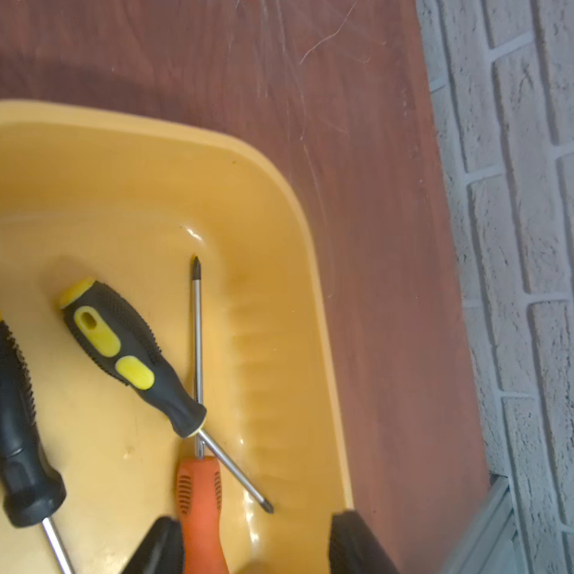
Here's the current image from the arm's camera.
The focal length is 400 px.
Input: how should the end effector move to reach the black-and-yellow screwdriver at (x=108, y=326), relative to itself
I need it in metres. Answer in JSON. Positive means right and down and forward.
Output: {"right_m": -0.062, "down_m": -0.004, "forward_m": 0.081}
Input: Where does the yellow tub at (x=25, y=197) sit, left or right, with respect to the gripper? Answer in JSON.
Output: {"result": "left"}
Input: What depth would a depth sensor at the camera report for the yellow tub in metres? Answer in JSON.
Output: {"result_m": 0.160}
